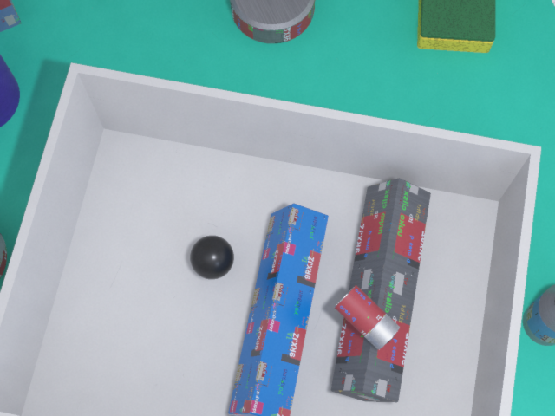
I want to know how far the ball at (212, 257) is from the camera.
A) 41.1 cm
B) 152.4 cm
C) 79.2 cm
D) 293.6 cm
C

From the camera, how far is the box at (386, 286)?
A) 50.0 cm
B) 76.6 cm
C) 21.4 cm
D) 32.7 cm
B

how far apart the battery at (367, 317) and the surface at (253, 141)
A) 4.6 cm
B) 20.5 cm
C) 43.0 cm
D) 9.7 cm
B

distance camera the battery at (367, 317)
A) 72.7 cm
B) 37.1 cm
A

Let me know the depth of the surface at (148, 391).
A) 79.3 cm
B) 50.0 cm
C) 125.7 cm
A

